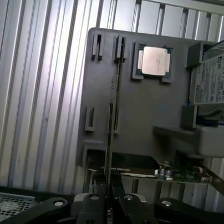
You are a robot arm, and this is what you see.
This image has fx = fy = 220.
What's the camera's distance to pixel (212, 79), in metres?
0.297m
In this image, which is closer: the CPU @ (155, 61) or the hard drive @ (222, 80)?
The hard drive
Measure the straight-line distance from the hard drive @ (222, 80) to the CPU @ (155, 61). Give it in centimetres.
9.8cm
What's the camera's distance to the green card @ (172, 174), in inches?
11.4in
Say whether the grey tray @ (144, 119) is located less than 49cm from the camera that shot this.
Yes
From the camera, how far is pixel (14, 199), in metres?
0.301m
